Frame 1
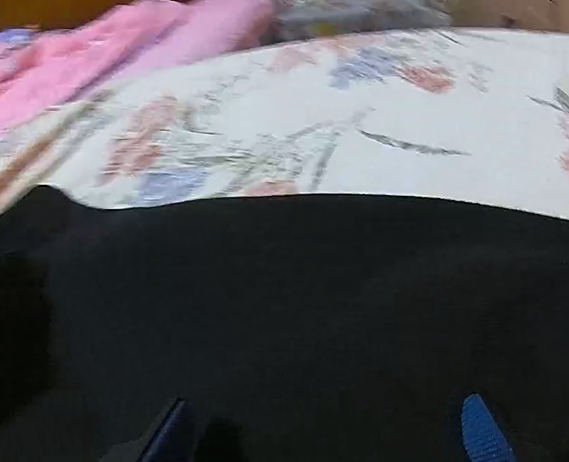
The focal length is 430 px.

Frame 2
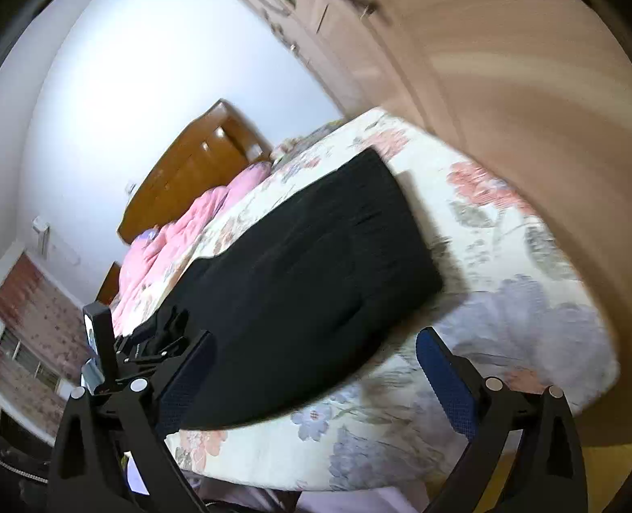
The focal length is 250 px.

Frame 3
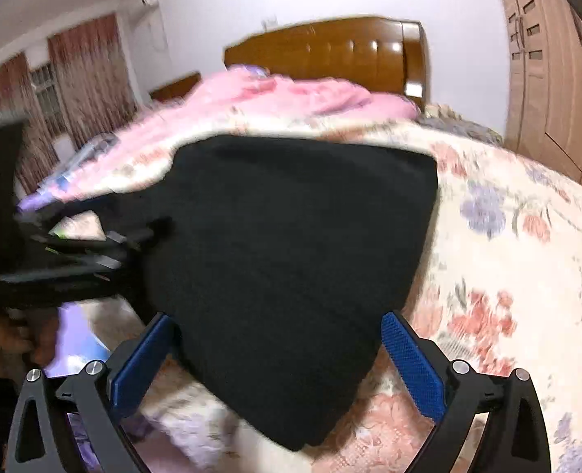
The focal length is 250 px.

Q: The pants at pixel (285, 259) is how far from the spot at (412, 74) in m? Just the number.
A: 1.748
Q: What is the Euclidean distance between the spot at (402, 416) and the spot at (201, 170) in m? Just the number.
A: 0.261
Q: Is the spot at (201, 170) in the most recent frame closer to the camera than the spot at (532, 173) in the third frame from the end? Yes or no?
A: No
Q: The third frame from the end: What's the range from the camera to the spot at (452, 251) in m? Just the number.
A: 0.141
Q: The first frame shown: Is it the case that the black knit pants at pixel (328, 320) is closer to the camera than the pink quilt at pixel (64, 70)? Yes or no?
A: Yes
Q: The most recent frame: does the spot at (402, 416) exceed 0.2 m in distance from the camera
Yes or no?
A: No
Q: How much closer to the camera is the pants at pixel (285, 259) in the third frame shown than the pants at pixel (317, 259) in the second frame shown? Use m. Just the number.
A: 0.068
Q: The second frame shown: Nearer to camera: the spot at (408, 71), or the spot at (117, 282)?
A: spot at (408, 71)
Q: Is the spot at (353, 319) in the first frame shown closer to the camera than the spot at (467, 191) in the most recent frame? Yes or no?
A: Yes
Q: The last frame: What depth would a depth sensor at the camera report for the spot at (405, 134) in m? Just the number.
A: 0.418
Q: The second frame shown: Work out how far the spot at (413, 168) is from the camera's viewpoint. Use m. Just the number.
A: 0.252
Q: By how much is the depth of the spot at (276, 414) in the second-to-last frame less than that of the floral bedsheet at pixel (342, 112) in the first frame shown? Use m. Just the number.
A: 0.113
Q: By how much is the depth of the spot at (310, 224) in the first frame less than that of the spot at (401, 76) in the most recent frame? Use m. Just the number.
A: 1.097
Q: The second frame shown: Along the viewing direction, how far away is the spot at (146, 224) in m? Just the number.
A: 1.991
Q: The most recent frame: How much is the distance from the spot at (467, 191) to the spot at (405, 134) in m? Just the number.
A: 0.212
